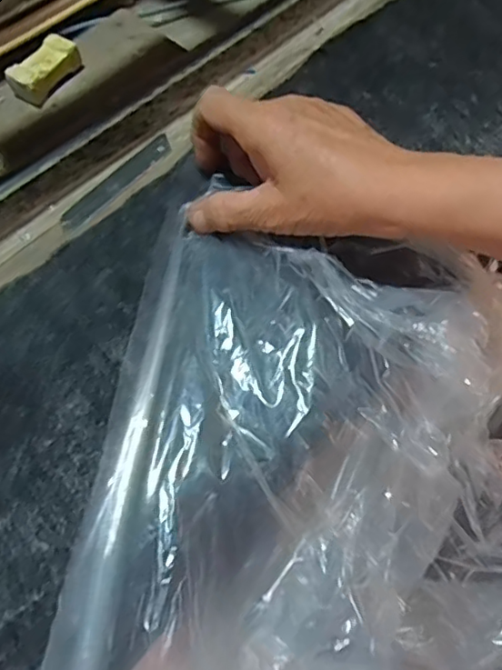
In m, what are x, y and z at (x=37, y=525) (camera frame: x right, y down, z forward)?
(-0.104, 0.093, 0.275)

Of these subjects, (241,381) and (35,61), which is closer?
(241,381)

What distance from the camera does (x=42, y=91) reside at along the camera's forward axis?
37.7 centimetres

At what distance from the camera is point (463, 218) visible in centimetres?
26.8

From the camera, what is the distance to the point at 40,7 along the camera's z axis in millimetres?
296

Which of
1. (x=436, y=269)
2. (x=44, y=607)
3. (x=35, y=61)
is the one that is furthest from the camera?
(x=35, y=61)

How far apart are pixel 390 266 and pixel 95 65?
0.252m

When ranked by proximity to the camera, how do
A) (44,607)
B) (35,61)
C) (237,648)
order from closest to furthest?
1. (44,607)
2. (237,648)
3. (35,61)

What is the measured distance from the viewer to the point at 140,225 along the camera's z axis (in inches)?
13.92

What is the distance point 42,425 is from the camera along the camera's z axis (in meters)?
0.298

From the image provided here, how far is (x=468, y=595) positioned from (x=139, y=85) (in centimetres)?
39.2

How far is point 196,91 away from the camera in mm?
397

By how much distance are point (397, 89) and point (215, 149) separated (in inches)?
5.71

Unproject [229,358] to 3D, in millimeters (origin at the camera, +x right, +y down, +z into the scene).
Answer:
(-12, 13, 308)

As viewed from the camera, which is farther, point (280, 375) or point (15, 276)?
point (15, 276)

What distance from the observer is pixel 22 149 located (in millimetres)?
359

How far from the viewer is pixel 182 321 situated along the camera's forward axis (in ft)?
1.051

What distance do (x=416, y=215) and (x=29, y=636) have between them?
0.264 m

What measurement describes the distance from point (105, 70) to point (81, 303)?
0.178m

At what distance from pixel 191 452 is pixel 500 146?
0.282 m

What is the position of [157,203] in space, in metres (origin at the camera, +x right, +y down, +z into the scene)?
(-0.059, -0.083, 0.361)

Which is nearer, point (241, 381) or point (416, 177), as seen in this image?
point (416, 177)

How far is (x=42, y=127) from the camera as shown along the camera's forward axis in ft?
1.193
